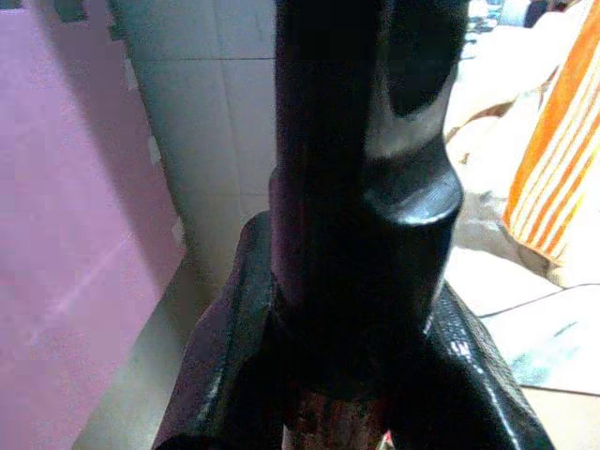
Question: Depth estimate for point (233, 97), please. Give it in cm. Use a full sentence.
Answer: Point (233, 97) is at a depth of 58.5cm.

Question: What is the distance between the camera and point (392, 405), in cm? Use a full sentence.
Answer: The estimated depth of point (392, 405) from the camera is 6.3cm.

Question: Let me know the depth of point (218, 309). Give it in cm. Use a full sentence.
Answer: Point (218, 309) sits 6.3cm from the camera.

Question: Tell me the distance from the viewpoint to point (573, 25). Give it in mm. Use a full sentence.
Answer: Point (573, 25) appears at a camera distance of 933mm.

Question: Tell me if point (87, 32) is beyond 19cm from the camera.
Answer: yep

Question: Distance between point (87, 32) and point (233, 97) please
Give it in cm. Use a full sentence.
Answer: A straight line from point (87, 32) to point (233, 97) would be 22.5cm long.

